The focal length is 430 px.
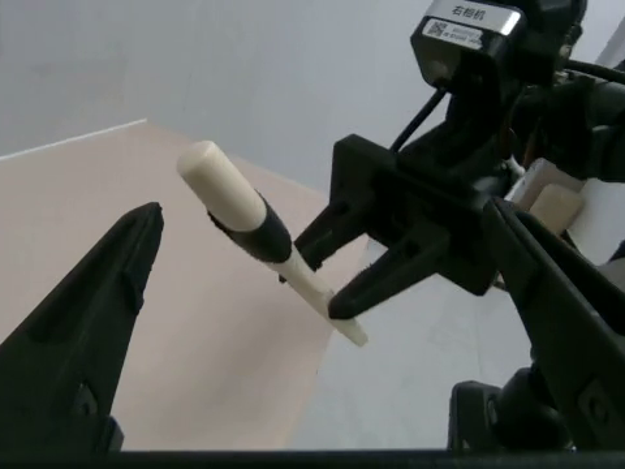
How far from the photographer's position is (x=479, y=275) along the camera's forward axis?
246mm

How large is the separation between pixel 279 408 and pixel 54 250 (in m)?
0.355

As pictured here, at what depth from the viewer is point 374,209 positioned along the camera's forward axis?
0.906 feet

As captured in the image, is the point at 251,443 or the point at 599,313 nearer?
the point at 599,313

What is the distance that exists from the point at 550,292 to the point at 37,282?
21.34 inches

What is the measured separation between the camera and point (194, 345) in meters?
0.487

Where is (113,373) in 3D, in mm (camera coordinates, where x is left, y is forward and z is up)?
(44, 91, -30)

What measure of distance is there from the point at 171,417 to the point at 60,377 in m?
0.371

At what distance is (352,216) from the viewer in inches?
10.64

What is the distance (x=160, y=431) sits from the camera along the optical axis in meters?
0.381

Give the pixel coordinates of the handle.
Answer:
(237, 202)

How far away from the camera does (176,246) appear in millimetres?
652

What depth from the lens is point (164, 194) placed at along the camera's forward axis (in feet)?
2.497

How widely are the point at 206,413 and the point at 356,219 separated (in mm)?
270

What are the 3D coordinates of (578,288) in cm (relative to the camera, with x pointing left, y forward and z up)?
(-5.8, 9.5, -1.2)

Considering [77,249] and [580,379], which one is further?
[77,249]

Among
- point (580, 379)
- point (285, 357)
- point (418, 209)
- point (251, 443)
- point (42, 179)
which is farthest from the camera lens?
point (42, 179)

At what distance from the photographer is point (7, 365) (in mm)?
71
